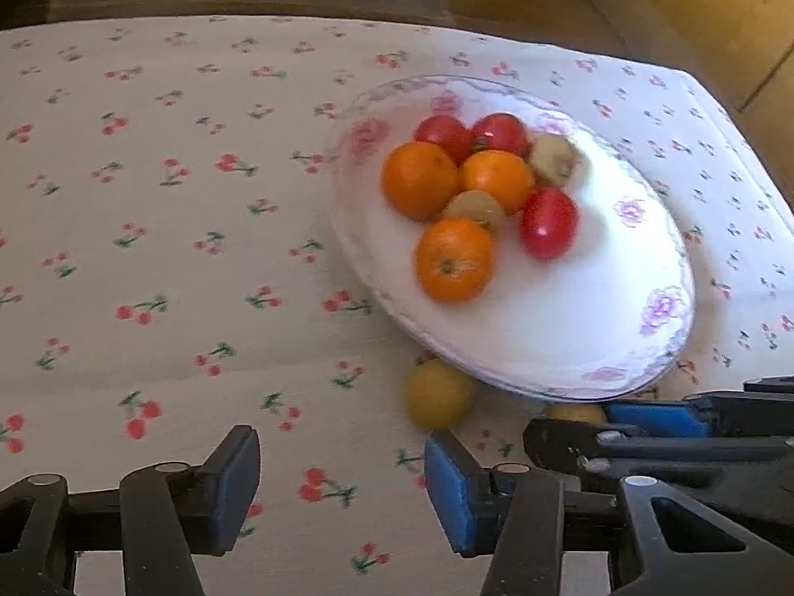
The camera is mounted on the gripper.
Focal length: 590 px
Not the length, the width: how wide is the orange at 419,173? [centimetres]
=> 3.3
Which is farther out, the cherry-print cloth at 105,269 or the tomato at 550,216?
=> tomato
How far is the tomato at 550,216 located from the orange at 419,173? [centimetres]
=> 6.6
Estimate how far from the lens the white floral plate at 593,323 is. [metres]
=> 0.257
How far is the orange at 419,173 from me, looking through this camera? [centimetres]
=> 24.5
